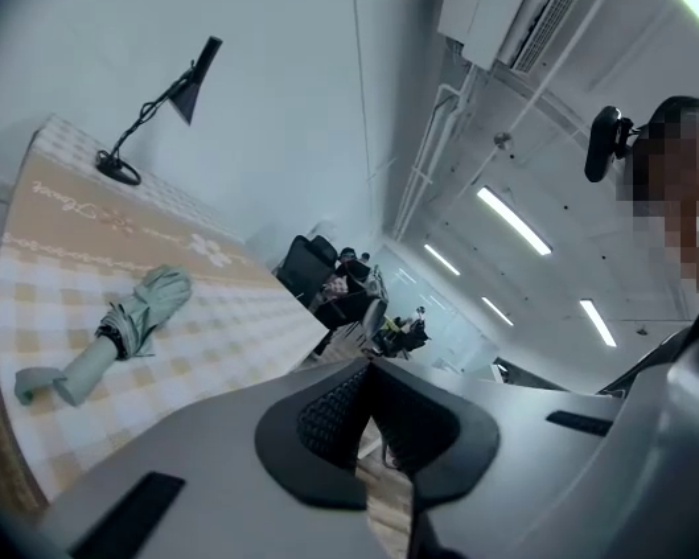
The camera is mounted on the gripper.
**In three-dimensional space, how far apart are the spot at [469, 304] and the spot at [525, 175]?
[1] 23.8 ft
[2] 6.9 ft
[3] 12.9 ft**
[3]

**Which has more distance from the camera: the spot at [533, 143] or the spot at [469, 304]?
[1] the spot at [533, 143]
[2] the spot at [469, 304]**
[2]

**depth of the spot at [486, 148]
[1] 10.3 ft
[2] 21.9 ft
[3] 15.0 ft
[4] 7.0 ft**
[4]

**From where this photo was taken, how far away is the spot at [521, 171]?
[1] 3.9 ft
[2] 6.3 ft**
[2]

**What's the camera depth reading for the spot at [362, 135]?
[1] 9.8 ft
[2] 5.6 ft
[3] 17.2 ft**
[2]

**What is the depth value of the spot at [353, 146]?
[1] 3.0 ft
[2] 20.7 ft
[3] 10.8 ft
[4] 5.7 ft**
[4]

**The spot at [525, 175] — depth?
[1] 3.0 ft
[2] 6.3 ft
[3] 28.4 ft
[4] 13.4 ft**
[2]

